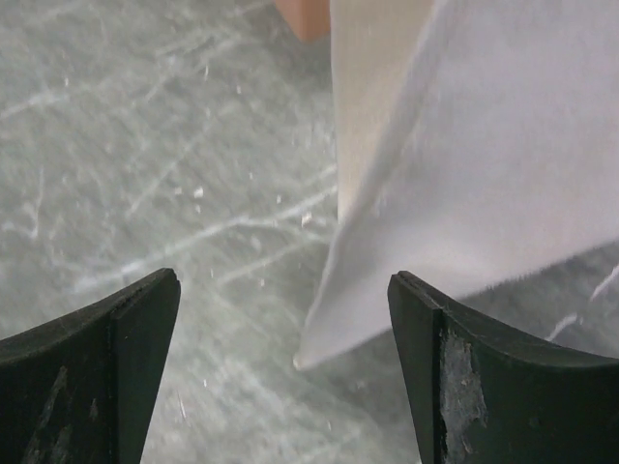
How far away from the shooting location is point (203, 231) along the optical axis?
0.247 meters

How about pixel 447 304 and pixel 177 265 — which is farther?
pixel 177 265

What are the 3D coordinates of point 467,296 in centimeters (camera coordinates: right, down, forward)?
(8.5, 3.5, 22.9)

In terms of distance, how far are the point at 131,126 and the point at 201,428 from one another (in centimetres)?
18.8

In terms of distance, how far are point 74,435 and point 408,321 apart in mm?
86

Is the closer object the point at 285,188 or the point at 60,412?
the point at 60,412

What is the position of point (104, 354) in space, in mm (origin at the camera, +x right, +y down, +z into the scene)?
(-46, 28, 93)

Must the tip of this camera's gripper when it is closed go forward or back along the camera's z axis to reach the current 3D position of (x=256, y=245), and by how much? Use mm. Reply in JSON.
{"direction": "forward", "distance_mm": 94}

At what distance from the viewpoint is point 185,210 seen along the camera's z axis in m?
0.250

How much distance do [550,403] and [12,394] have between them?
0.078 m

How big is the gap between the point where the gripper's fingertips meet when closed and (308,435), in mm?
111

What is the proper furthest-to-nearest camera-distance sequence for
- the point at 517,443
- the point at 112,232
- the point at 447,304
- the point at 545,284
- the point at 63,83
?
the point at 63,83, the point at 112,232, the point at 545,284, the point at 447,304, the point at 517,443

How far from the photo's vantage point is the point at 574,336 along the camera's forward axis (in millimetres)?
222

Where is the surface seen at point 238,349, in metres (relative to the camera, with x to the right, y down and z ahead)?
(-0.039, 0.064, 0.229)

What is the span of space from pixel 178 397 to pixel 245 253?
0.283 feet

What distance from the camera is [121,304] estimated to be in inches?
4.18

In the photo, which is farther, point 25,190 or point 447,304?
point 25,190

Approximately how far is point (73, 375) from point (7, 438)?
18 millimetres

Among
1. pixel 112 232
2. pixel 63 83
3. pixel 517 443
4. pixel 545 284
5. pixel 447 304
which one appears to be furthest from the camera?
pixel 63 83

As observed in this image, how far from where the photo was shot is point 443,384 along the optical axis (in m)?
0.093

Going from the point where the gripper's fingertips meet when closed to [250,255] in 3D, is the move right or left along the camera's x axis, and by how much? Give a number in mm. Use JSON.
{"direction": "left", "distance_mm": 24}

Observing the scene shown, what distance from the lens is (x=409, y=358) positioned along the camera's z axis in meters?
0.122

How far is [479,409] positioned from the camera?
7.5 cm

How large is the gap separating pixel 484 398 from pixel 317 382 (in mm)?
161

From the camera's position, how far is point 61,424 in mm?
76

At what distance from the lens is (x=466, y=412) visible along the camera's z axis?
8.1 centimetres

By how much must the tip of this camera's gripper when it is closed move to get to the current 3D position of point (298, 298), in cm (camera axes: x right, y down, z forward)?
(0.3, 1.9, 8.5)
